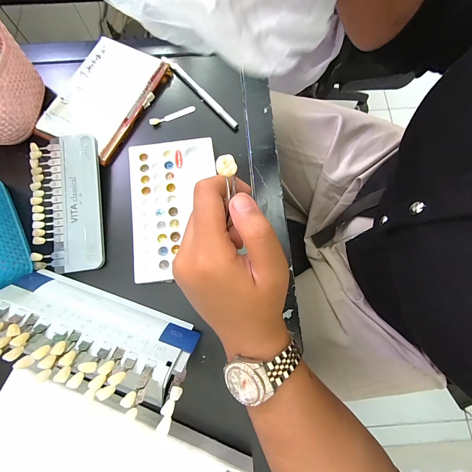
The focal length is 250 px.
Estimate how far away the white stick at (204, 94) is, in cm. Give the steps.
Edge pixels: (163, 56), (238, 129)
Physical span ≈ 12.7 cm
Apparent span = √((238 - 163)² + (129 - 56)²) = 105 px
Distance from the camera = focal length · physical span / apparent span = 250 · 12.7 / 105 = 30.2 cm
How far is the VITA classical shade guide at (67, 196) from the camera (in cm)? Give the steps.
Edge pixels: (61, 136), (68, 273)
Physical span ≈ 14.2 cm
Apparent span = √((68 - 61)² + (273 - 136)²) = 137 px
Distance from the camera = focal length · physical span / apparent span = 250 · 14.2 / 137 = 25.9 cm
